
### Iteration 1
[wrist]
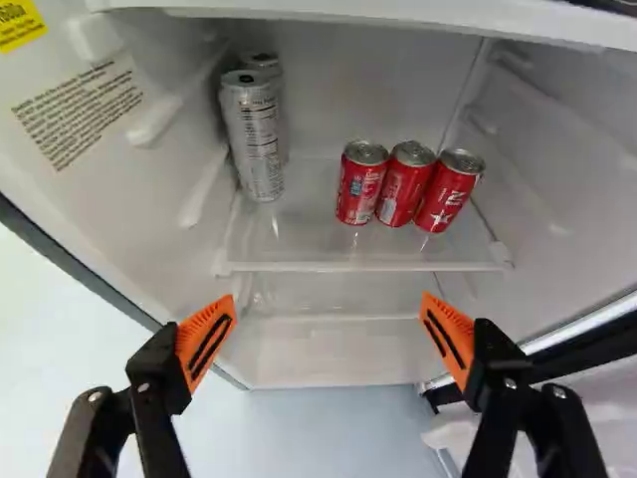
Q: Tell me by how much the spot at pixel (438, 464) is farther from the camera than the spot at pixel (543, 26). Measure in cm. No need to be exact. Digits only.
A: 36
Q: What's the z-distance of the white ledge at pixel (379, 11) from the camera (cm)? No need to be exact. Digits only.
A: 13
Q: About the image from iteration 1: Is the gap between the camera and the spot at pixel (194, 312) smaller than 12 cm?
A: no

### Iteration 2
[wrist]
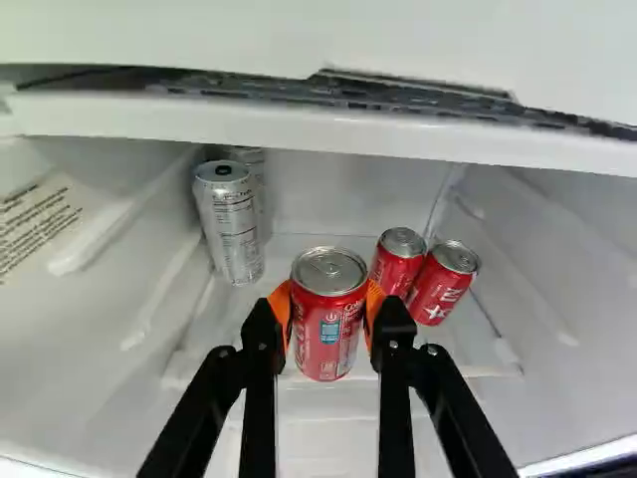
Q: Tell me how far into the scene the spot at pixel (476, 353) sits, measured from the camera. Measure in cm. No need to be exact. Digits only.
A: 29
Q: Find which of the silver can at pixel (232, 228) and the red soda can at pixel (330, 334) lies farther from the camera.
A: silver can
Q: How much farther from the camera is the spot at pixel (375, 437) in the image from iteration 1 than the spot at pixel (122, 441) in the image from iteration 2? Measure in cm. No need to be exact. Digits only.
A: 34
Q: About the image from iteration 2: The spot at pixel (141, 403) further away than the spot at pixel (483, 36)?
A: yes
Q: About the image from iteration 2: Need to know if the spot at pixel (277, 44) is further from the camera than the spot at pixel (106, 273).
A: no
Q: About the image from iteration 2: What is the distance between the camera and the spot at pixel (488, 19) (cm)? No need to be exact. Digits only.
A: 8
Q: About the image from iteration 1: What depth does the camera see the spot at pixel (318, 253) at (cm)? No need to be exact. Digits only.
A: 32
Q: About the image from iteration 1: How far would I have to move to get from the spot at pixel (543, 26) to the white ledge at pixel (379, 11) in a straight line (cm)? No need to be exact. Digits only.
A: 10
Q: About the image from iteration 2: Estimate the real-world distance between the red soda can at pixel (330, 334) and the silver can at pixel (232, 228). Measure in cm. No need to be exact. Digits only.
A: 18
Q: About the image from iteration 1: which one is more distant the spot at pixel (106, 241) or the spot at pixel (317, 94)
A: spot at pixel (317, 94)
